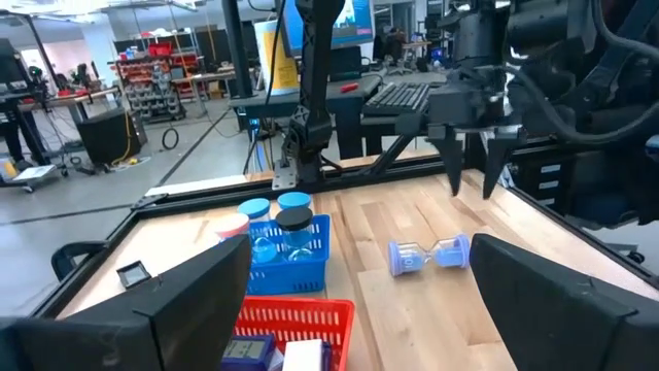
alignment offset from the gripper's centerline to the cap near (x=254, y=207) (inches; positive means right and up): [-5, -5]
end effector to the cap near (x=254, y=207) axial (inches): 12
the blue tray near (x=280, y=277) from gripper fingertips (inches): 13
